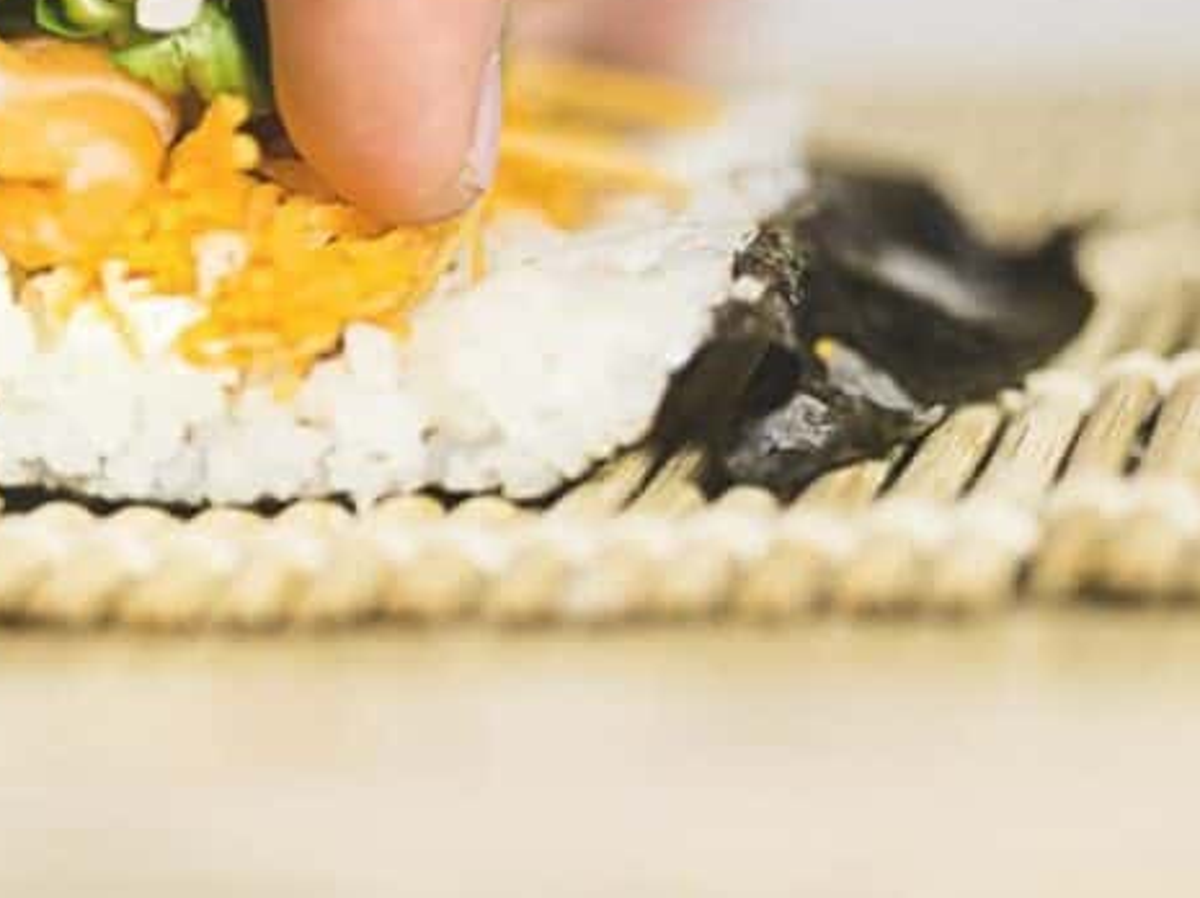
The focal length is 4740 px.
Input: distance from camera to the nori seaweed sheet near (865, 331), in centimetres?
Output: 30.5 centimetres.
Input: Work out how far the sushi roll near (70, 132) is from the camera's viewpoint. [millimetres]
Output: 284 millimetres.
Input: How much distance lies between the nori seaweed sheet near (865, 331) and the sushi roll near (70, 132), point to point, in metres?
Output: 0.056 metres.
